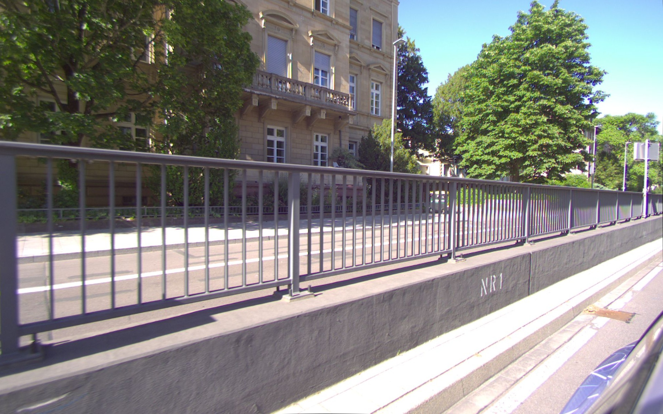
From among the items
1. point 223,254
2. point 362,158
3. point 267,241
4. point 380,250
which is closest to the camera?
point 223,254

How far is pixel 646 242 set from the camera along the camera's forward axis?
38.1 ft

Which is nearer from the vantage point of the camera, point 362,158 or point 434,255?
point 434,255

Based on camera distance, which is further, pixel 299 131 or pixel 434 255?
pixel 299 131

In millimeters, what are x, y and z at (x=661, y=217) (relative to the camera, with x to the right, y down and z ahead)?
(13226, 535, 13580)

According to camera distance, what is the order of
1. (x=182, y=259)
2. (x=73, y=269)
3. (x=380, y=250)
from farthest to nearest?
(x=380, y=250), (x=182, y=259), (x=73, y=269)

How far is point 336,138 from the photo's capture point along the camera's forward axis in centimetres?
1960

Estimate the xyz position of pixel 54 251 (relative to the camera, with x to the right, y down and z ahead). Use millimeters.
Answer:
(-5313, 906, 6678)

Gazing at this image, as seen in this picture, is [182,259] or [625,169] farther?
[625,169]

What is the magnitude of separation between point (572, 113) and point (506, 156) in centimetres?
459

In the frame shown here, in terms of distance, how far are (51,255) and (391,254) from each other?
677 centimetres

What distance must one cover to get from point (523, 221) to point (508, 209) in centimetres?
62

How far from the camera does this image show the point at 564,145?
2545cm

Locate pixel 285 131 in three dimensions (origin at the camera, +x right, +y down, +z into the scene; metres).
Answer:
(-2.17, -3.56, 17.67)

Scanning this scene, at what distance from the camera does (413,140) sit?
2909 centimetres

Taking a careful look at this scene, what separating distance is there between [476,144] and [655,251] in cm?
1797

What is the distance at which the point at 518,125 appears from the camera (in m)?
23.5

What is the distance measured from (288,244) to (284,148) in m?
9.76

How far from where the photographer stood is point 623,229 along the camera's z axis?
9082 millimetres

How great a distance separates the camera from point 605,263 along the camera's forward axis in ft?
25.1

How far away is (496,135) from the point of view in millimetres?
25182

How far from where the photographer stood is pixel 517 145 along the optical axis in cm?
2462

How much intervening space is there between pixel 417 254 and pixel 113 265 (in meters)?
6.04
